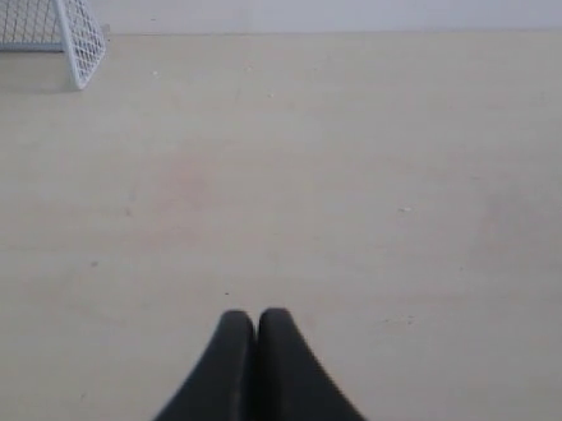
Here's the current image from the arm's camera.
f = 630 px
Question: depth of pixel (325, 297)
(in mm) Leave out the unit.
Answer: 362

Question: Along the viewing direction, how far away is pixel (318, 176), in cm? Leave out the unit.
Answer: 45

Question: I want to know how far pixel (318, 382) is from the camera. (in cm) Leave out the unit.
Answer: 9

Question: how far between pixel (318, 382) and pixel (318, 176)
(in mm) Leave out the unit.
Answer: 368

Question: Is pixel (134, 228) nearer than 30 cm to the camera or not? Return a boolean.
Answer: False

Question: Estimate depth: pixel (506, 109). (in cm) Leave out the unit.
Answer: 52

